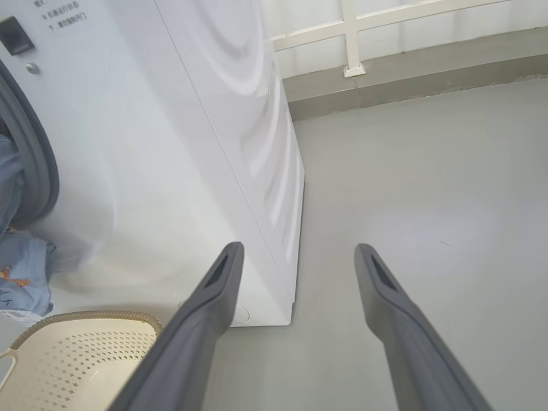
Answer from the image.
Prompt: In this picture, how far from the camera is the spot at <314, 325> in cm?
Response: 38.4

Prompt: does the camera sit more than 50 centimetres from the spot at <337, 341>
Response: nope

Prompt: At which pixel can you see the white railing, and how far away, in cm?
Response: <351, 34>, 66.5 centimetres

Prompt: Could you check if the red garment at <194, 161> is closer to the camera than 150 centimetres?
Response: no red garment visible

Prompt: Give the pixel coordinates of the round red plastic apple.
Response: not found

